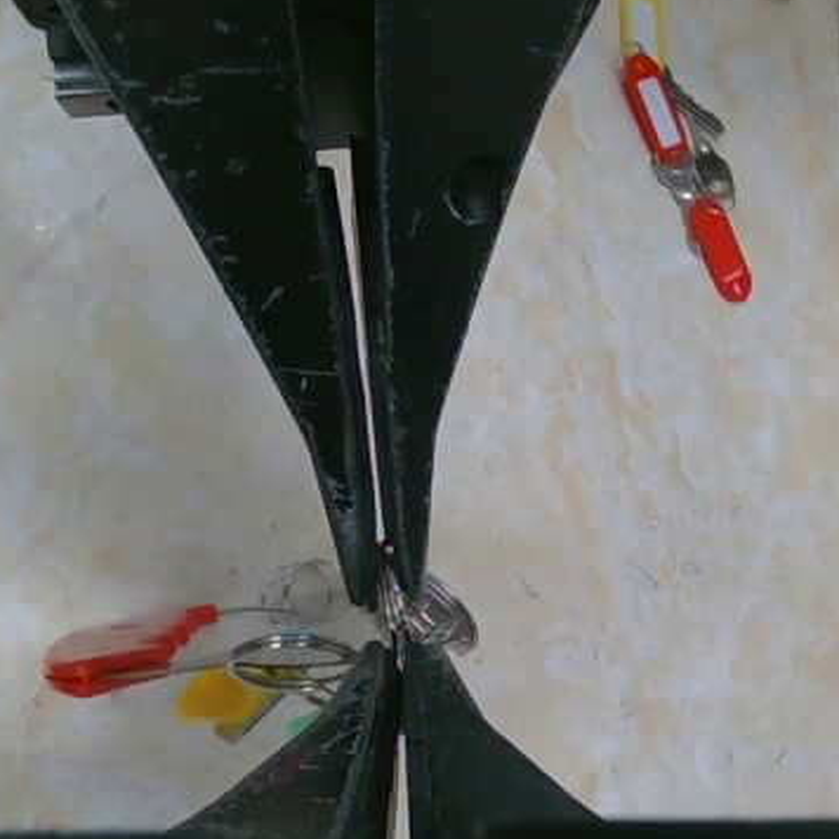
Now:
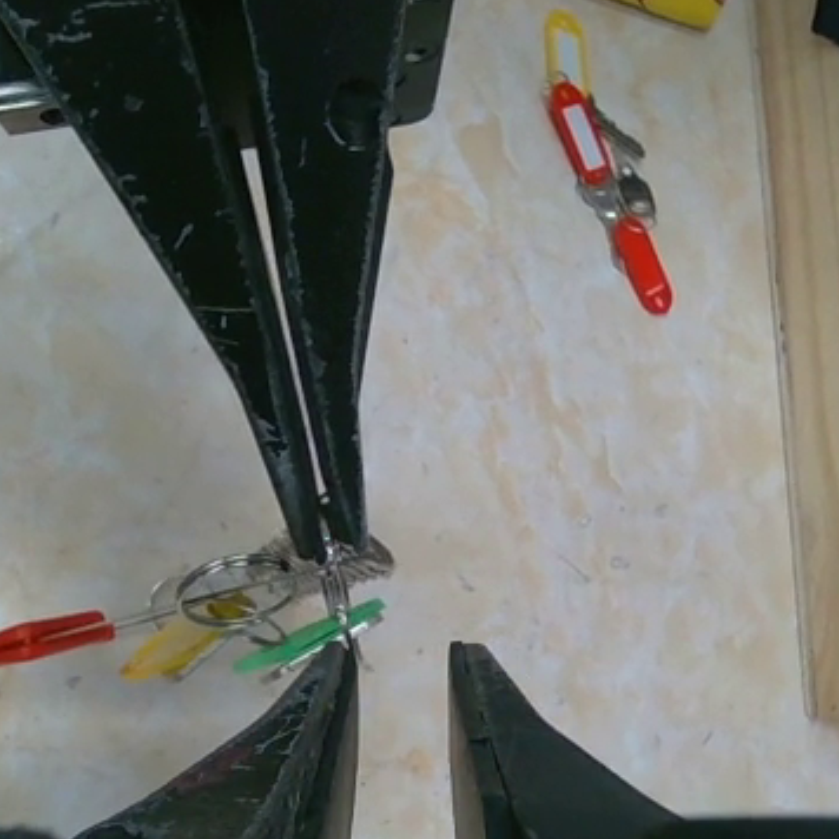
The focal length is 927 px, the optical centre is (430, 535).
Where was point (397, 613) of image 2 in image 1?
hidden
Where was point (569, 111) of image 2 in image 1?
[644, 85]
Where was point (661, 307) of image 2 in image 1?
[739, 294]
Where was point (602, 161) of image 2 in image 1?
[678, 138]
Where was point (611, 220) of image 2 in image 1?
[687, 201]
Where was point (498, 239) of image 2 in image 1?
[567, 222]
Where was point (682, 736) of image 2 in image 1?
[755, 752]
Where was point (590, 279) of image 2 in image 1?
[664, 264]
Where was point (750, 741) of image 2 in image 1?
[828, 758]
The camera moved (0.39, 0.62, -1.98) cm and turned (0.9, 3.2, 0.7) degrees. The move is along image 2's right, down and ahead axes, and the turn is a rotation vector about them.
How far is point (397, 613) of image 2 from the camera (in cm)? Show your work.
Same point in image 1: hidden, so can't triangulate
Depth by eye ≈ 34.5 cm
